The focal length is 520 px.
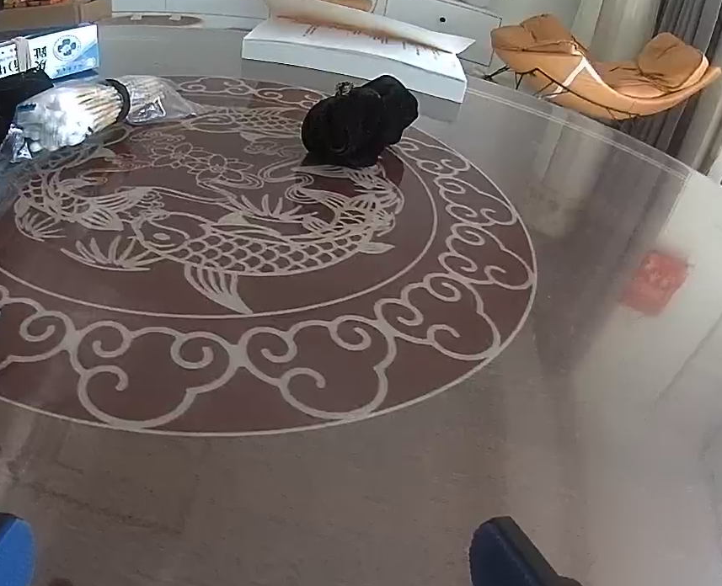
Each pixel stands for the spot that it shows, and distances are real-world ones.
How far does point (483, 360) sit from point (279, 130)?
20.6cm

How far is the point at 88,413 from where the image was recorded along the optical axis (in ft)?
0.460

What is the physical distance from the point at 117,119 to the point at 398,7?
2.687 meters

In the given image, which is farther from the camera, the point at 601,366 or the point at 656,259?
the point at 656,259

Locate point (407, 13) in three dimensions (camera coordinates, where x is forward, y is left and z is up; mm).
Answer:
(2528, -320, 1513)

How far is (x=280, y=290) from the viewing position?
0.666 feet

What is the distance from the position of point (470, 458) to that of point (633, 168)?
17.13 inches

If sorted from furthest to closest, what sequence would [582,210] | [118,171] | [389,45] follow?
[389,45] → [582,210] → [118,171]

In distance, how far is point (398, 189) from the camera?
29.1cm

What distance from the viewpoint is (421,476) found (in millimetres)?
153

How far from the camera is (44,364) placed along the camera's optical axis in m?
0.149

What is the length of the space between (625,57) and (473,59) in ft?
2.805

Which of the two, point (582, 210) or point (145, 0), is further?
point (145, 0)

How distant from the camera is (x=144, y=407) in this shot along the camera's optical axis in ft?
0.483

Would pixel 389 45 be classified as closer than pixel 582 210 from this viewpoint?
No

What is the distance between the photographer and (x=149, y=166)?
26.2 cm

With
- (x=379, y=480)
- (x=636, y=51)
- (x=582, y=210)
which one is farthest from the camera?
(x=636, y=51)

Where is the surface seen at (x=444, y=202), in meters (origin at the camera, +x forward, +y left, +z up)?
(0.292, -0.049, 0.052)

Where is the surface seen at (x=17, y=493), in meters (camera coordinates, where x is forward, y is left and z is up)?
(0.113, 0.095, -0.055)

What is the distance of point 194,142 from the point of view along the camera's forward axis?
0.958 ft

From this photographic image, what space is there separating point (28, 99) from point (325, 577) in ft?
0.850

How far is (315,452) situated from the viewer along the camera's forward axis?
0.494ft

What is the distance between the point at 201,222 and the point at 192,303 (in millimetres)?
56
